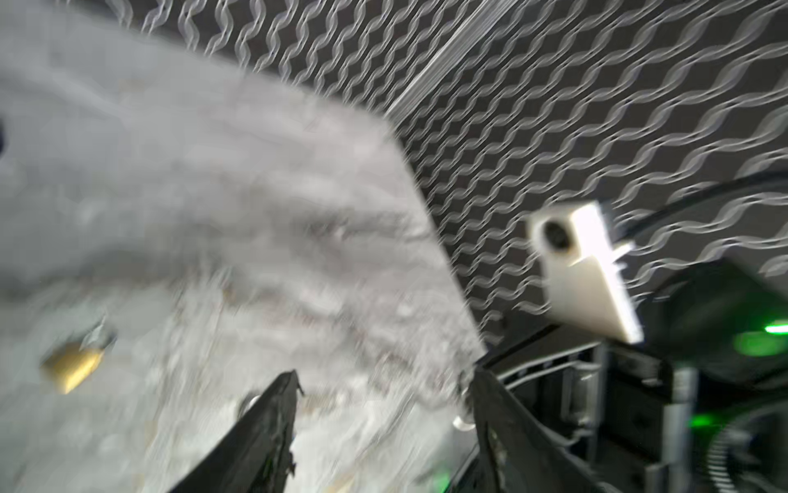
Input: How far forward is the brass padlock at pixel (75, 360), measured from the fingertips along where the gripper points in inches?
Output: 3.8
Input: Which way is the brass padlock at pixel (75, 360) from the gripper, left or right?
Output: left
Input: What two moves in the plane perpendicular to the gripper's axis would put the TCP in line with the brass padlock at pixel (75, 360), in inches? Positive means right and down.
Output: [-9.8, 3.9]
